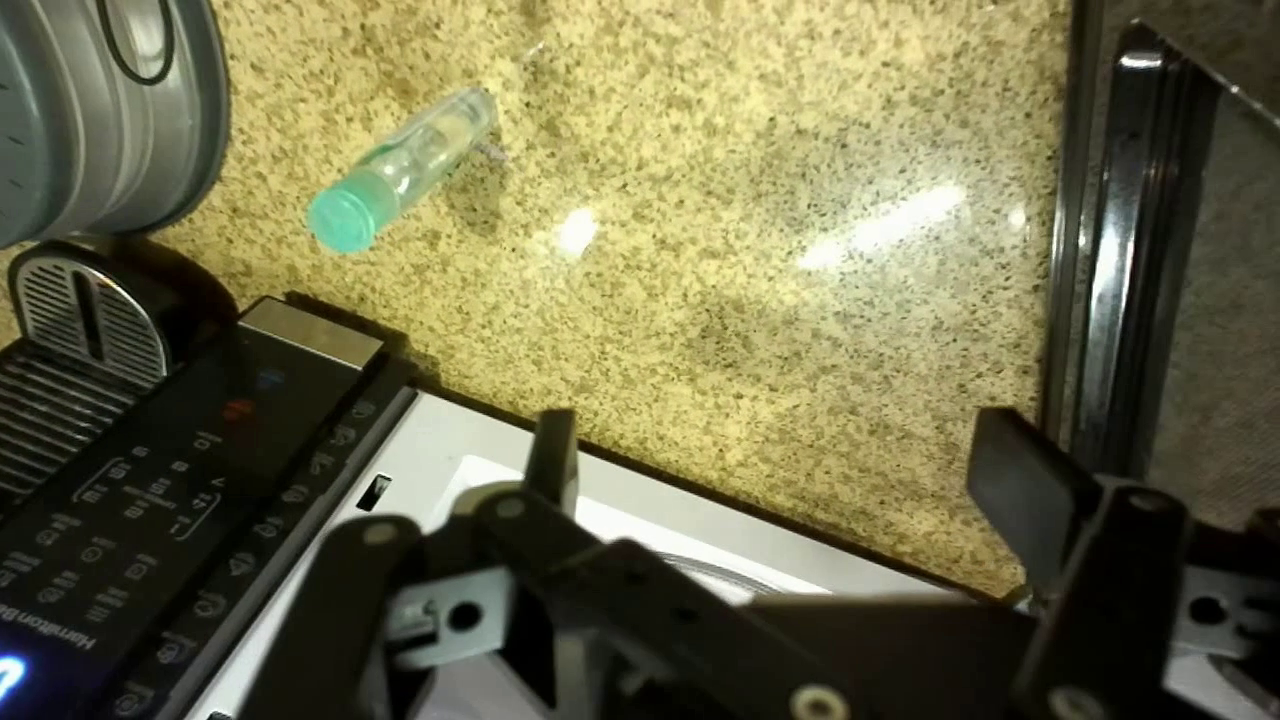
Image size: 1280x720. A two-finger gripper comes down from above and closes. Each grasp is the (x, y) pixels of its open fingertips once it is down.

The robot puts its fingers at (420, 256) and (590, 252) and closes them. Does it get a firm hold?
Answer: No

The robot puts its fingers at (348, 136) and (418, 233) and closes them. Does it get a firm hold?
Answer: Yes

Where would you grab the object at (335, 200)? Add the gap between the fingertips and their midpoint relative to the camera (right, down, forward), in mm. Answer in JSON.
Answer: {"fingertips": [[339, 135], [426, 233]], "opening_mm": 46, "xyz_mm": [-99, -67, 280]}

